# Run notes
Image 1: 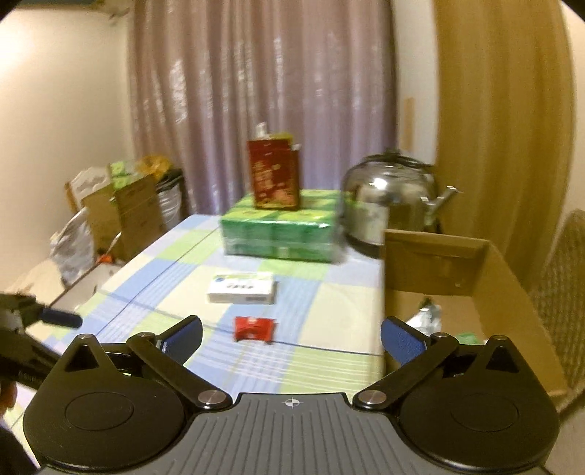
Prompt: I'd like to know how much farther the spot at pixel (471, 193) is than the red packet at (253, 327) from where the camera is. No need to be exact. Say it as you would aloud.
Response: Eight inches

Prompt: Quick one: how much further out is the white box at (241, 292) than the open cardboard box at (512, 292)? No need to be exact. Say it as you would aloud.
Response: Seven inches

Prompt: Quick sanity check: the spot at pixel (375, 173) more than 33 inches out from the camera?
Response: Nope

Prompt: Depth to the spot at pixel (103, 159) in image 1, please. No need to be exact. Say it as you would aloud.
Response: Sixty-one inches

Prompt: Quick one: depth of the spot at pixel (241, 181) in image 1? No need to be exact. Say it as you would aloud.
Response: Sixty-four inches

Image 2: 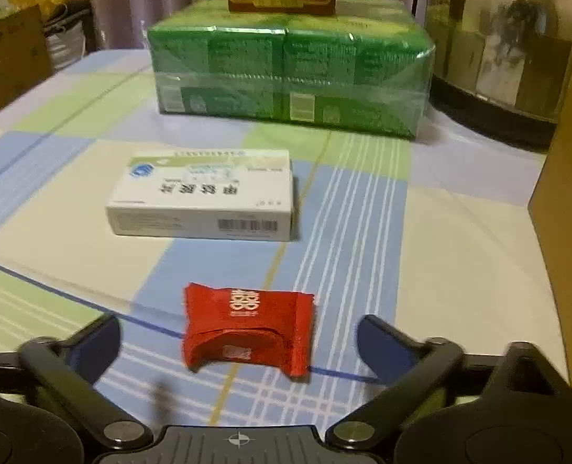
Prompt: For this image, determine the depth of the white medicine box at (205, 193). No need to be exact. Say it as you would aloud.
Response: Ten inches

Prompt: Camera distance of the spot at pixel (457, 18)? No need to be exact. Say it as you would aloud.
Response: Thirteen inches

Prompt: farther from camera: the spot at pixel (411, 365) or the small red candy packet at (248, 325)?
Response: The small red candy packet at (248, 325)

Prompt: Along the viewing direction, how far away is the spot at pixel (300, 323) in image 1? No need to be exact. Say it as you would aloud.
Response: Eighteen inches

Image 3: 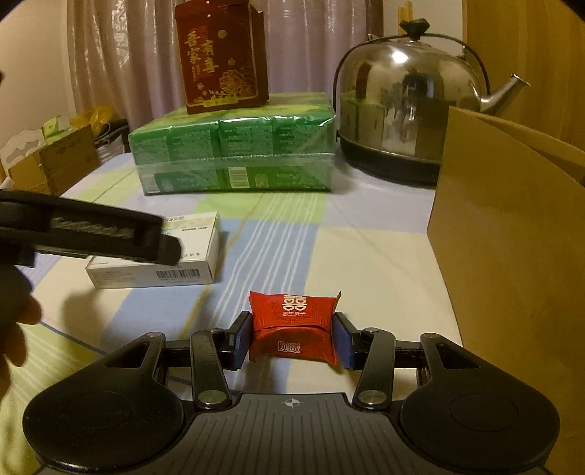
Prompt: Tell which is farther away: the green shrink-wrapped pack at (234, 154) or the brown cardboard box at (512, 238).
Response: The green shrink-wrapped pack

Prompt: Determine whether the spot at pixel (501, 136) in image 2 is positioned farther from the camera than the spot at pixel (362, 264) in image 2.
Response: Yep

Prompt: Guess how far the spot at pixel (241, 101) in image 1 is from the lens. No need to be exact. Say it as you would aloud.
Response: Fifty-four inches

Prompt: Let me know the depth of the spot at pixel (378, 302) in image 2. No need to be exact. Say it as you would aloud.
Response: Eight inches

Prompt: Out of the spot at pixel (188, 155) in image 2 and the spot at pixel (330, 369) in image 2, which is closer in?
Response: The spot at pixel (330, 369) in image 2

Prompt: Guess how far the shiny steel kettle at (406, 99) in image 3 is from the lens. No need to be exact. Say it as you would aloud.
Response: Eleven inches

